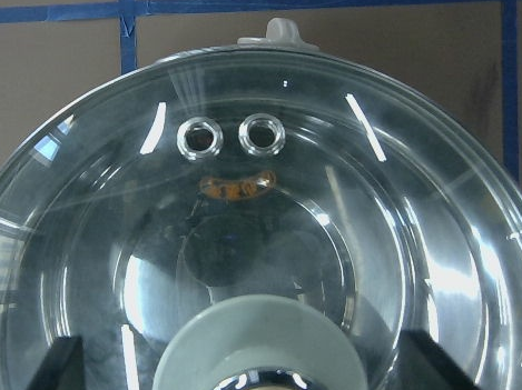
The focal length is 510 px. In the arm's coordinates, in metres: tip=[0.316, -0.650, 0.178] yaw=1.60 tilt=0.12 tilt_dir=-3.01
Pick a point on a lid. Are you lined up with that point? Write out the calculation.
Lid: at (224, 220)
Where the gripper would land: (237, 342)
Gap right in the picture ≈ 0.001 m
Gap up in the picture ≈ 0.023 m
Picture right, in the arm's axes = (cos(yaw), sin(yaw)) = (cos(1.60), sin(1.60)) = (-0.029, 1.000)
Picture up, in the arm's axes = (-sin(yaw), cos(yaw)) = (-1.000, -0.029)
Move = gap right × picture right + gap up × picture up = 0.001 × (-0.029, 1.000) + 0.023 × (-1.000, -0.029) = (-0.023, 0.000) m
Goal = tip + move = (0.316, -0.650) + (-0.023, 0.000) = (0.293, -0.650) m
Length of the move = √((-0.023)² + 0.000²) = 0.023 m
Lined up (within 0.02 m)? 0.023 ≥ 0.02, so no
